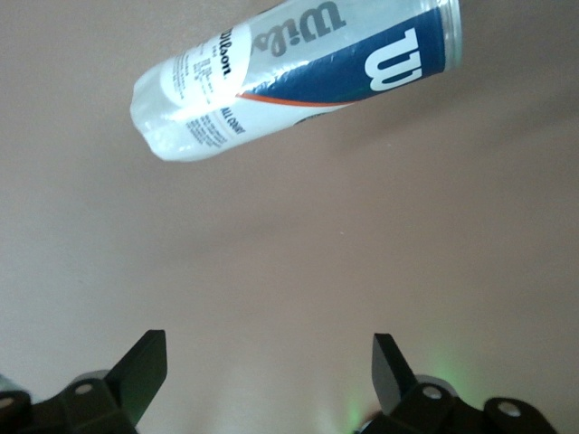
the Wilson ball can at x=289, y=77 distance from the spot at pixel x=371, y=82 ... 49 millimetres
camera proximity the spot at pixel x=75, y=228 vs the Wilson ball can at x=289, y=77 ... the Wilson ball can at x=289, y=77
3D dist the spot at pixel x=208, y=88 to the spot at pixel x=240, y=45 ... 32 millimetres
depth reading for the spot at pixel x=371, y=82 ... 210 millimetres
